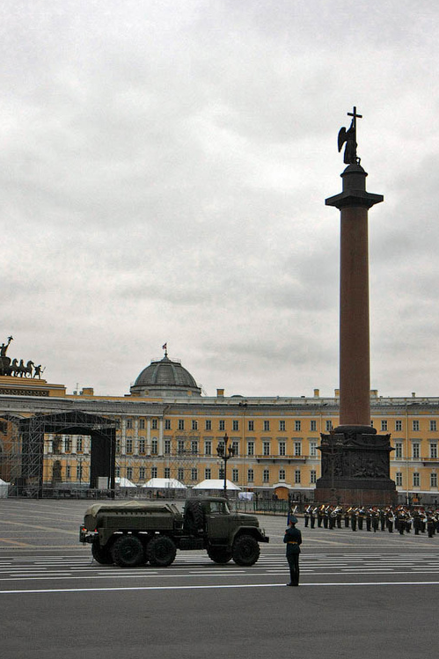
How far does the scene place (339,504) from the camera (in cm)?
4662

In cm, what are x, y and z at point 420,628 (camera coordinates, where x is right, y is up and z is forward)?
(283, -420, 1332)

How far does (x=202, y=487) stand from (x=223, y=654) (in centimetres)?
6956

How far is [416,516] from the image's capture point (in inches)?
1688

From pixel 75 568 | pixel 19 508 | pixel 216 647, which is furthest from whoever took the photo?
pixel 19 508

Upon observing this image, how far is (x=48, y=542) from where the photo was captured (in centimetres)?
3052

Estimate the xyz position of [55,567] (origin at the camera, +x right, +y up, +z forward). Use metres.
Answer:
(-3.84, -5.57, 22.13)

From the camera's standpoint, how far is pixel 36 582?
18.5 metres

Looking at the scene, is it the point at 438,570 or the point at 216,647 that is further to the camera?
the point at 438,570

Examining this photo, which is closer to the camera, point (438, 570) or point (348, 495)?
point (438, 570)

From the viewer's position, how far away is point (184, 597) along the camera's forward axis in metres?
16.7

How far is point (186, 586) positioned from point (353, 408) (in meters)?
32.5

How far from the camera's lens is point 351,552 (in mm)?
29180

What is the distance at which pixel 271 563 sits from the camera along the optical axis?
80.7 feet

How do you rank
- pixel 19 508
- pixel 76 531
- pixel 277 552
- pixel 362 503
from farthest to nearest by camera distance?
pixel 19 508, pixel 362 503, pixel 76 531, pixel 277 552

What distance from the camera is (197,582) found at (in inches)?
765

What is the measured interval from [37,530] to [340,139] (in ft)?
99.1

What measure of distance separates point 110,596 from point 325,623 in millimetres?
4403

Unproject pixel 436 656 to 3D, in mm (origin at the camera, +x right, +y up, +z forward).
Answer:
(2552, -3843, 11148)

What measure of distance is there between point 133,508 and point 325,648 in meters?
12.1

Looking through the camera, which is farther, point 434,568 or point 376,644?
point 434,568

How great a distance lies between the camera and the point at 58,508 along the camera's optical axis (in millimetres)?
61674

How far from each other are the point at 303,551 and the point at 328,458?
22.6 metres
